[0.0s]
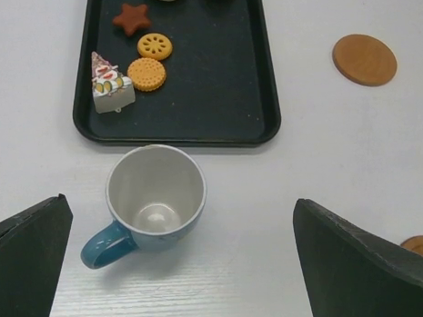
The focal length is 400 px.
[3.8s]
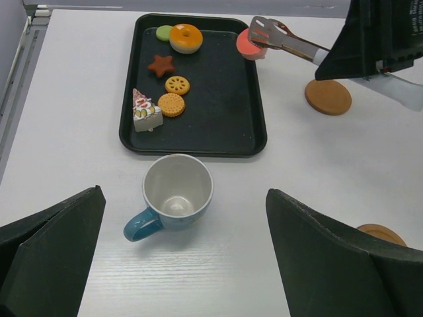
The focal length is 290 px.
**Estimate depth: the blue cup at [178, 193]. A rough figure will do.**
41cm

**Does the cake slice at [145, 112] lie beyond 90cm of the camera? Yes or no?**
no

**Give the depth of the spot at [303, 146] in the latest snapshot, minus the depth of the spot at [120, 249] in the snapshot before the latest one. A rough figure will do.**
17cm

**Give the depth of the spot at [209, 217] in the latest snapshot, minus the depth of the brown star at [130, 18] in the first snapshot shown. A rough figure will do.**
-10cm

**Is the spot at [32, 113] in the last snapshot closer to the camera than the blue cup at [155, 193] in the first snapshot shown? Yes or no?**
no

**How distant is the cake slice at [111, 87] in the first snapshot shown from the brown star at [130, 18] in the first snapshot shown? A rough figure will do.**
13cm

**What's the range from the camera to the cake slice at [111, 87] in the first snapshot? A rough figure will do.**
44cm

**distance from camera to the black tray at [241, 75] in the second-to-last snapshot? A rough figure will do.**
52cm

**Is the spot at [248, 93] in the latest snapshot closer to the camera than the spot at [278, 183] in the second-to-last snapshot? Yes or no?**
no

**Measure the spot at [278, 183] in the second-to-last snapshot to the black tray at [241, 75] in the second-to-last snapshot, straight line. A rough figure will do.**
16cm

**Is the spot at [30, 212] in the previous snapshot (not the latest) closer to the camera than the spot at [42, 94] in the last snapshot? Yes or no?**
yes

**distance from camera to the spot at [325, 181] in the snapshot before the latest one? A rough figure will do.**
46cm

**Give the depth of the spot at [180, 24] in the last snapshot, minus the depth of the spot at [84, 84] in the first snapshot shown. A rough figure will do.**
11cm

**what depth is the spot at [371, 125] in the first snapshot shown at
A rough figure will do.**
51cm

